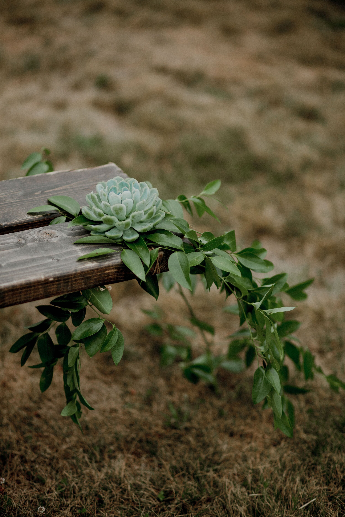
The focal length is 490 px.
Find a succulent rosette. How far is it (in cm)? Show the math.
Position in the image: (122, 209)
Edge pixels: (82, 213), (162, 203)
Size in pixels = √((162 − 82)² + (213 − 203)²) = 81 px
Physical size ≈ 11.4 cm
Distance from the camera = focal length × physical size / size in pixels = 490 × 11.4 / 81 = 69.0 cm
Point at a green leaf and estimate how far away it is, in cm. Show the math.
Position in the image: (94, 240)
Edge pixels: (75, 241), (113, 241)
Size in pixels = 113 − 75 = 38 px
Physical size ≈ 5.4 cm
Distance from the camera = focal length × physical size / size in pixels = 490 × 5.4 / 38 = 69.6 cm
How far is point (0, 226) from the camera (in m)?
0.728
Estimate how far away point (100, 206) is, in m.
0.686
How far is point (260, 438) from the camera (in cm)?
95.7
